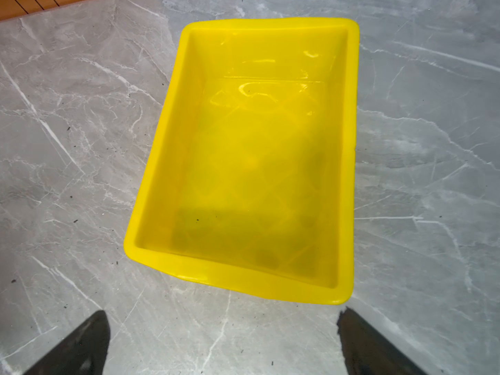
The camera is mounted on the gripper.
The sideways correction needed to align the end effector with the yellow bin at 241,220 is 1.6 cm to the right.
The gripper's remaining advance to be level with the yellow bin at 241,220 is 15.3 cm.
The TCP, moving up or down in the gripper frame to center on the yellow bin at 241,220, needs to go 5.1 cm down.
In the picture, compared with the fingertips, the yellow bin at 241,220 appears higher.
